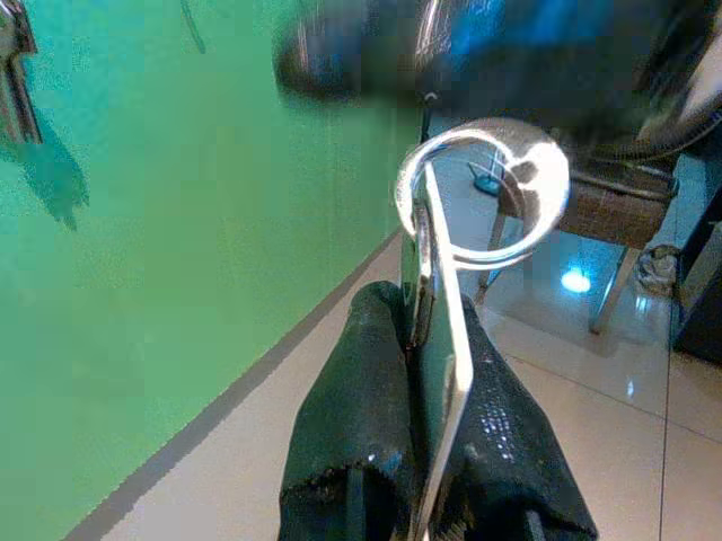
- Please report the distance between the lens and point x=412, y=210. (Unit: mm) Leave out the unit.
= 73
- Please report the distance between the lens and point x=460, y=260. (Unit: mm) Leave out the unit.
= 71
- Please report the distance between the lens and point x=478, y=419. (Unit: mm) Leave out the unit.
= 61
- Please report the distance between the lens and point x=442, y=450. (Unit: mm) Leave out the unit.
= 56
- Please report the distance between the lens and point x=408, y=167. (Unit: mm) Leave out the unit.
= 76
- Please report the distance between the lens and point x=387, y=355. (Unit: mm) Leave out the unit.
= 72
